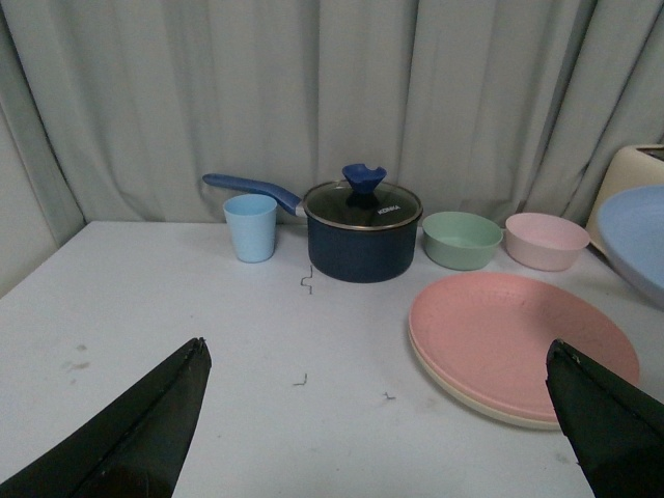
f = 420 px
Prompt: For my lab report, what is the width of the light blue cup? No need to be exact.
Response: 6 centimeters.

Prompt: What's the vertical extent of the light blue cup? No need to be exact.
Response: 8 centimeters.

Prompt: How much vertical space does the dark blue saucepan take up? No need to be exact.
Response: 13 centimeters.

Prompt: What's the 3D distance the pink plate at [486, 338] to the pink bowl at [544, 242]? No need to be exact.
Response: 29 centimeters.

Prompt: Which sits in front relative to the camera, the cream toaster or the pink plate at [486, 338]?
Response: The pink plate.

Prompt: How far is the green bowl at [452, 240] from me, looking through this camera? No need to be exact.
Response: 68 centimeters.

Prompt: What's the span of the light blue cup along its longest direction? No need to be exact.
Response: 10 centimeters.

